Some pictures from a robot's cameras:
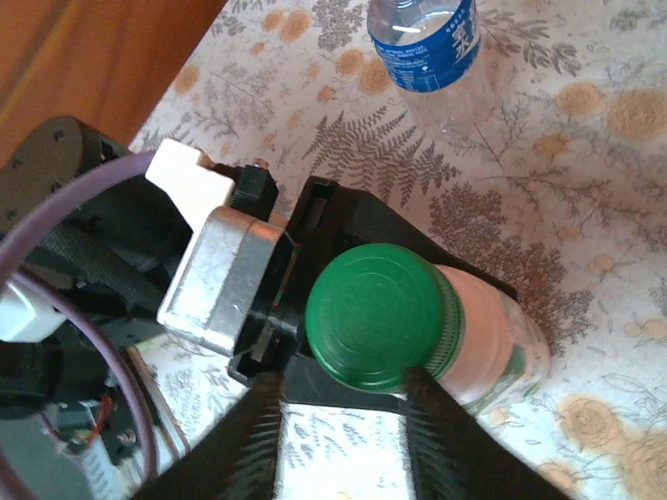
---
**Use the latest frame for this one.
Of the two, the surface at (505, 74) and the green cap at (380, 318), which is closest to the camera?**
green cap at (380, 318)

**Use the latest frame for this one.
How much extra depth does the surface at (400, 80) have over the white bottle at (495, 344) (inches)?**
5.6

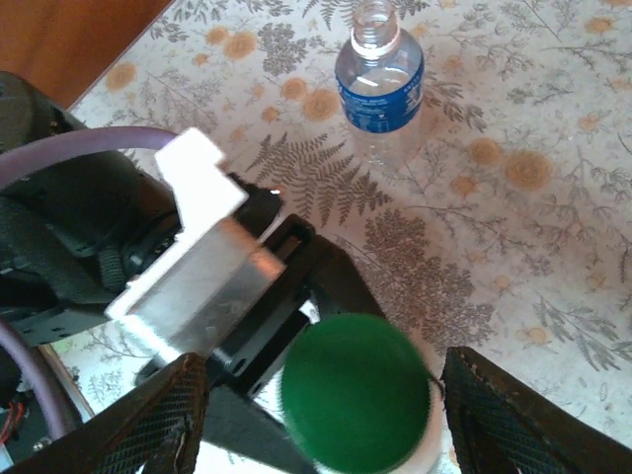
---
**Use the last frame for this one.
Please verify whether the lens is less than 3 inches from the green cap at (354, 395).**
no

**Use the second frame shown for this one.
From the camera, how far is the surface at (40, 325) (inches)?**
7.9

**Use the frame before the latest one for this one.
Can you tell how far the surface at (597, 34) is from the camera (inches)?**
11.6

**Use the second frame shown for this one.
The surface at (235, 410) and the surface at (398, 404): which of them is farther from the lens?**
surface at (235, 410)

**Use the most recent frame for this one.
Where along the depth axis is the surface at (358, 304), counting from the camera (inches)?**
6.4

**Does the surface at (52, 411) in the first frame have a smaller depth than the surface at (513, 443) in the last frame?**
no

